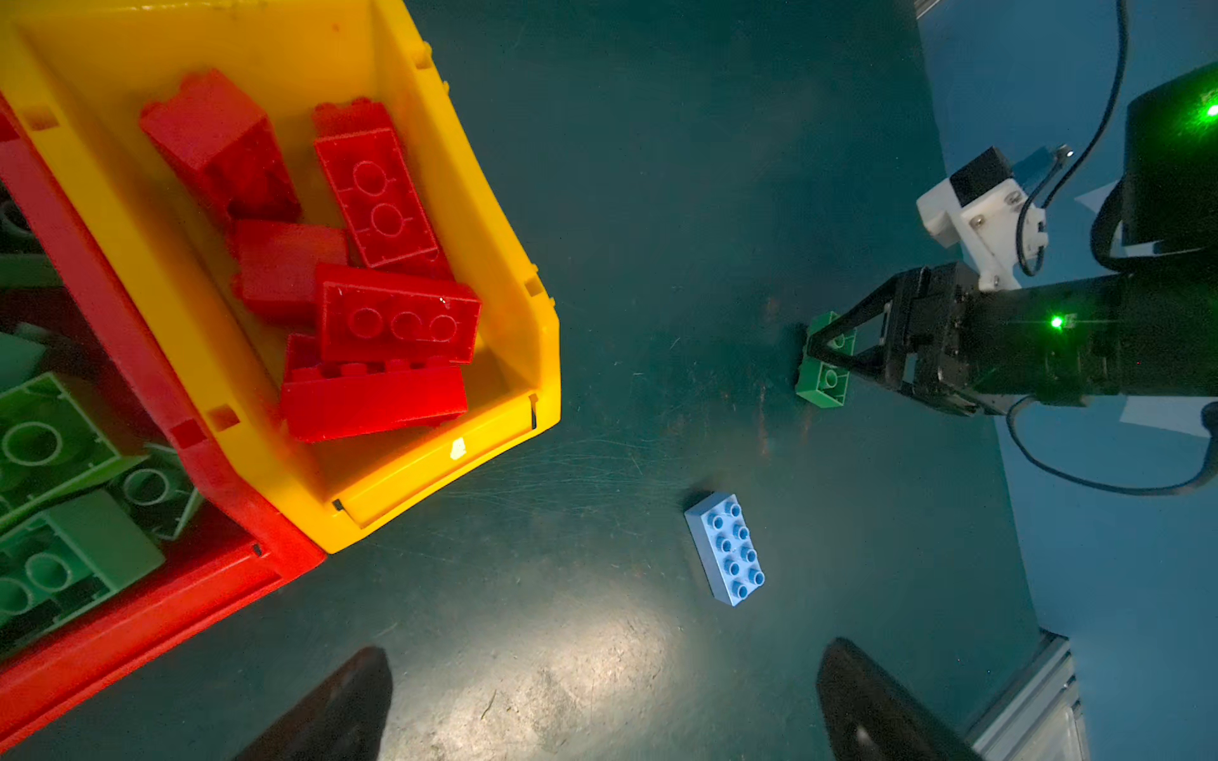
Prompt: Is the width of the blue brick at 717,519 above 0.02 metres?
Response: yes

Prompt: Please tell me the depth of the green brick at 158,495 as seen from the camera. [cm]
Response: 17.0 centimetres

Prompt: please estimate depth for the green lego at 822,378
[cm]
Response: 32.9 centimetres

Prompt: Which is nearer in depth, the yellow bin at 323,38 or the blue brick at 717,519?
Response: the yellow bin

